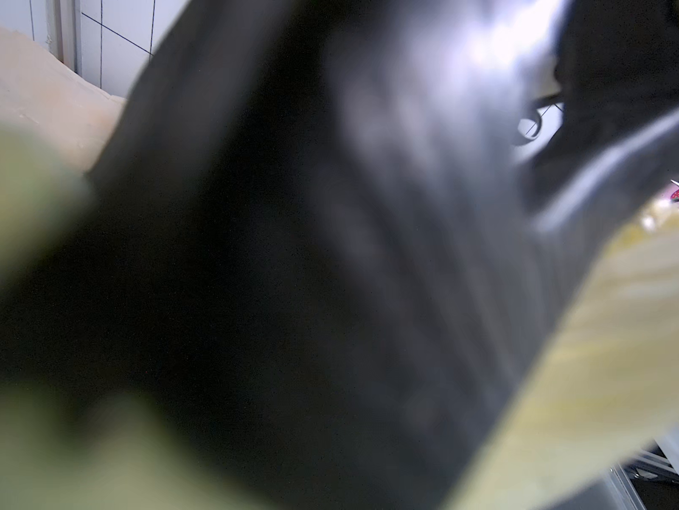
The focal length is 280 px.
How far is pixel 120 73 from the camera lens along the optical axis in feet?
1.95

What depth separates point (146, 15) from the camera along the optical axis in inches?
21.29

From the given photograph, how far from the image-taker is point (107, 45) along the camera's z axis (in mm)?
570

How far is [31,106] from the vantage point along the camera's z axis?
16.50 inches

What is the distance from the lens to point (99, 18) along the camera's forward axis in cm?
54.8

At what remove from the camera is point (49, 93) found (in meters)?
0.45

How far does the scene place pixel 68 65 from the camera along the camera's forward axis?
57.3 cm

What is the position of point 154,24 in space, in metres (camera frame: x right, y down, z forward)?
(-0.333, -0.391, 0.546)

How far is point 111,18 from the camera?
0.55 meters

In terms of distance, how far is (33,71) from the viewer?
17.53 inches
